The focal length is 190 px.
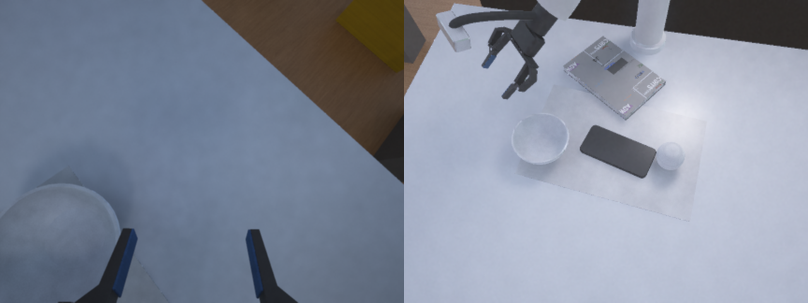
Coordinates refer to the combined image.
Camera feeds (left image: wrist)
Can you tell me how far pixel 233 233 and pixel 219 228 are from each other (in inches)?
0.75

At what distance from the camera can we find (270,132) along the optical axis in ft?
0.86

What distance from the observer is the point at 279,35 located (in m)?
1.14

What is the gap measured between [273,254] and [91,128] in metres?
0.28

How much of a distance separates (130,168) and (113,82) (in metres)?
0.12

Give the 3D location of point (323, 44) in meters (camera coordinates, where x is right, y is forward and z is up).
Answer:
(0.749, 1.161, 0.659)

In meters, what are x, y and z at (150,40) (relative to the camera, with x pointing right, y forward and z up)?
(-0.074, 0.270, 0.161)

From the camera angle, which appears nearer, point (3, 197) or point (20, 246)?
point (20, 246)

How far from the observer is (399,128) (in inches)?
41.32

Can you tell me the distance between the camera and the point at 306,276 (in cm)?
22.9

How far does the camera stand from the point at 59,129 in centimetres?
23.2

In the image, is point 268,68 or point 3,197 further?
point 268,68

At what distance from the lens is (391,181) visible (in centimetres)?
26.7

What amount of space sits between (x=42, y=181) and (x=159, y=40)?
238 mm

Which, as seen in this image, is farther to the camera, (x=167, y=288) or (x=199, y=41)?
(x=199, y=41)

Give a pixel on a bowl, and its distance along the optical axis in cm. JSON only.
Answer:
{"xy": [55, 244], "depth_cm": 20.3}

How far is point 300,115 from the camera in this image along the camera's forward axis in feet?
0.89

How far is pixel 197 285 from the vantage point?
0.21 meters
